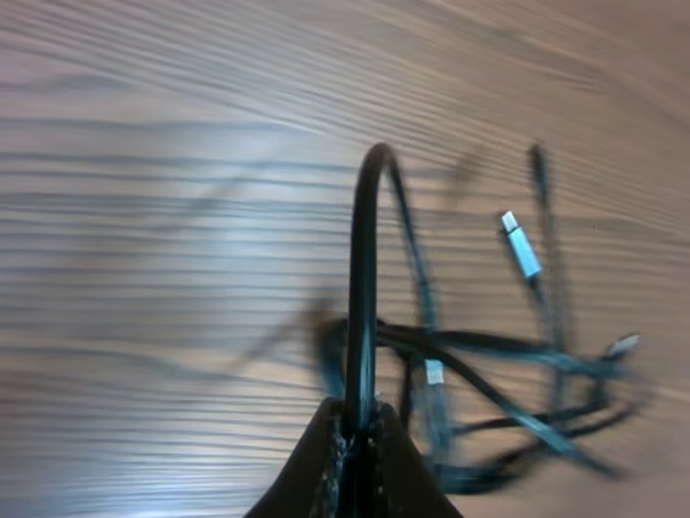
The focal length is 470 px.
<question>Which would the camera see as farther away: the spot at pixel (243, 459) or the spot at pixel (65, 69)? Use a full sentence.</question>
<answer>Out of the spot at pixel (243, 459) and the spot at pixel (65, 69), the one further from the camera is the spot at pixel (243, 459).</answer>
<question>Of the two, the spot at pixel (309, 307) and the spot at pixel (28, 269), which is closest to the camera? Use a full sentence.</question>
<answer>Depth-wise, of the spot at pixel (309, 307) and the spot at pixel (28, 269), the nearer is the spot at pixel (28, 269).</answer>
<question>What's the depth of the spot at pixel (68, 64) in this frame? [inches] Use a full sentence.</question>
<answer>The distance from the camera to the spot at pixel (68, 64) comes out to 8.3 in.</answer>
<question>So how far away from us is the spot at pixel (181, 255) in this picture? [inches] Use a full sentence.</question>
<answer>From the viewpoint of this photo, the spot at pixel (181, 255) is 9.2 in away.</answer>
<question>what depth is the spot at pixel (191, 78) at
[inches] Use a full sentence.</question>
<answer>The spot at pixel (191, 78) lies at roughly 9.0 in from the camera.</answer>
